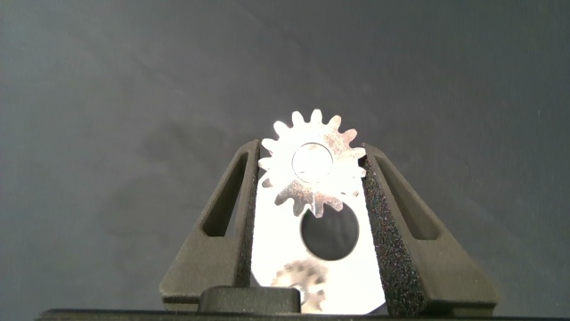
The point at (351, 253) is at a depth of 0.235 meters.
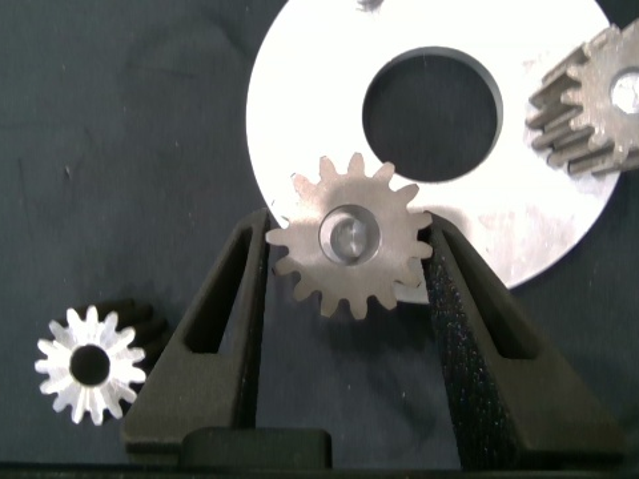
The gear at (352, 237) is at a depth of 0.110 meters.
